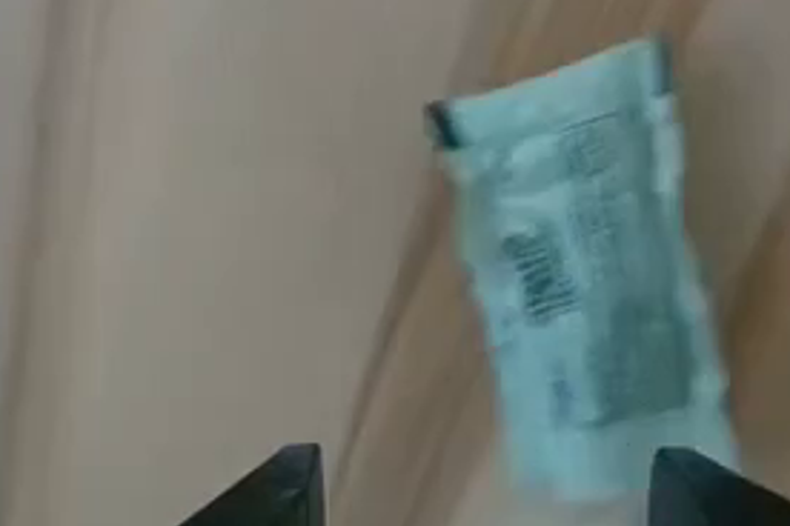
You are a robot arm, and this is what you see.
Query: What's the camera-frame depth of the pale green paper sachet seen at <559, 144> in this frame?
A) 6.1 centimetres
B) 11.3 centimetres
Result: B) 11.3 centimetres
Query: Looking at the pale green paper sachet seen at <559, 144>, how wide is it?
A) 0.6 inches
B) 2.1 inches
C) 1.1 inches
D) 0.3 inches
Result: C) 1.1 inches
